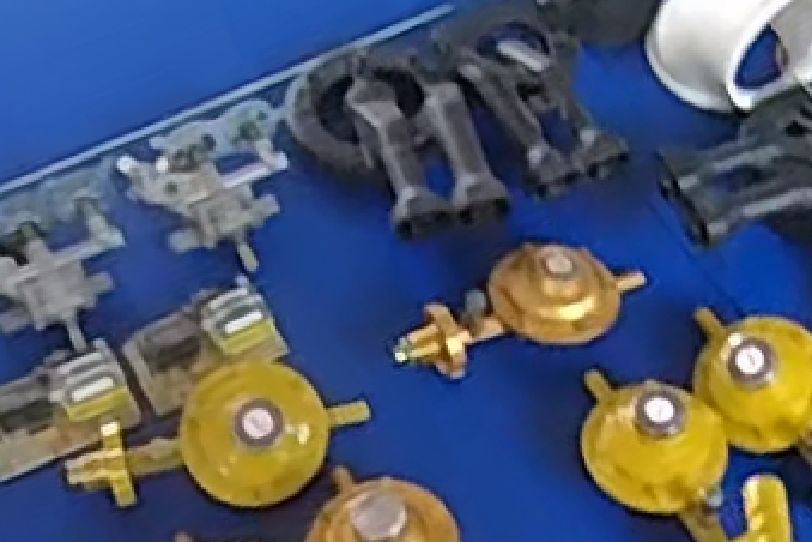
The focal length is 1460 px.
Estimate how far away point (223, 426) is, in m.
0.827
